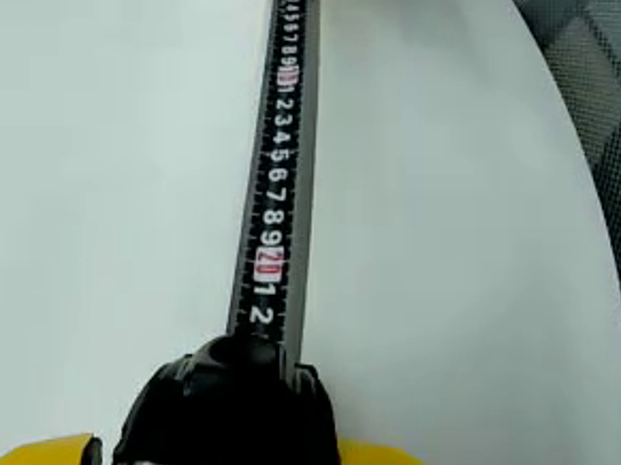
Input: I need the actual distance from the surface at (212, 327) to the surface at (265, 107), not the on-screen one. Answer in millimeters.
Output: 107 millimeters or so.
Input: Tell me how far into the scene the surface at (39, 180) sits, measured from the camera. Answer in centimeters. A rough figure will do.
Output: It's 19 centimeters away.
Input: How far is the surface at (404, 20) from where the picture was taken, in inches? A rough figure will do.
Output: Estimated at 10 inches.
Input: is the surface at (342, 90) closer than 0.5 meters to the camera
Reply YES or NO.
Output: YES
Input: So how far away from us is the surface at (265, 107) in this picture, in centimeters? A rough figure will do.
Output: About 21 centimeters.
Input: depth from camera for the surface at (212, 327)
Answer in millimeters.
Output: The camera is 163 millimeters from the surface at (212, 327).
